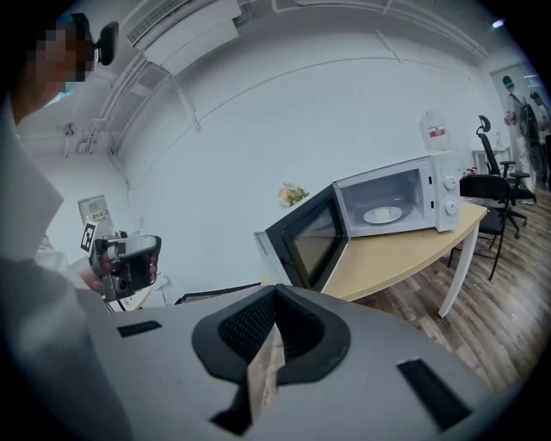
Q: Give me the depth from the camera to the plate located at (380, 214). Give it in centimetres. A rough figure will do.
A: The camera is 41cm from the plate located at (380, 214).
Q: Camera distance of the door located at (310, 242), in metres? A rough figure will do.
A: The door located at (310, 242) sits about 0.31m away.
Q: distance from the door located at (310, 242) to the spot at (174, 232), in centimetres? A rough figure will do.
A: About 193cm apart.
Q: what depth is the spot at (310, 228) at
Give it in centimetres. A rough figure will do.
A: Depth: 31cm.
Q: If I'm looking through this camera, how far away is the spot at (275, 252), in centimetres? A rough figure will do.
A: It's roughly 23cm from the lens.
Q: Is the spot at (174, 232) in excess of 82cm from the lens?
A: Yep
